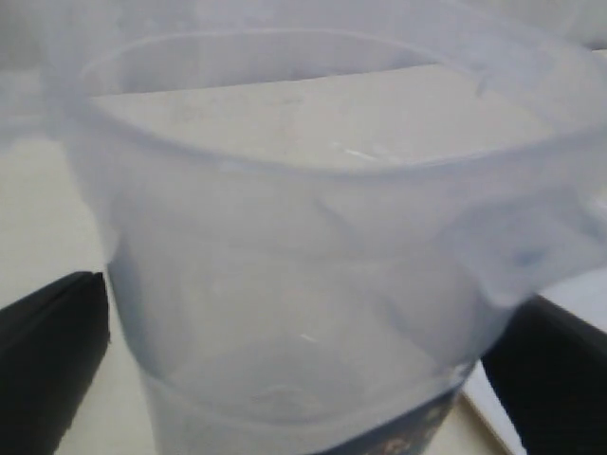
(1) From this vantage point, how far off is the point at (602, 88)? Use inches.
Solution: 21.5in.
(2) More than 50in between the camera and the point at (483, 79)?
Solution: No.
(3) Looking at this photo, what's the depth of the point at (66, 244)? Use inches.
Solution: 10.4in.
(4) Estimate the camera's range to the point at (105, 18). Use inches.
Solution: 15.8in.
